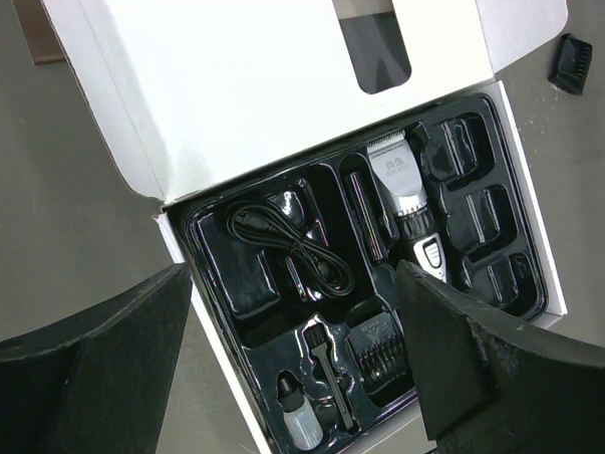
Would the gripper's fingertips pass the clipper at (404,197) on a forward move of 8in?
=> Yes
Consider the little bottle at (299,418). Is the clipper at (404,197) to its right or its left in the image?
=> Right
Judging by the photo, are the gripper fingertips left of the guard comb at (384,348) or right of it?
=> Left
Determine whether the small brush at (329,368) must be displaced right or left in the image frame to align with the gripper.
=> Left
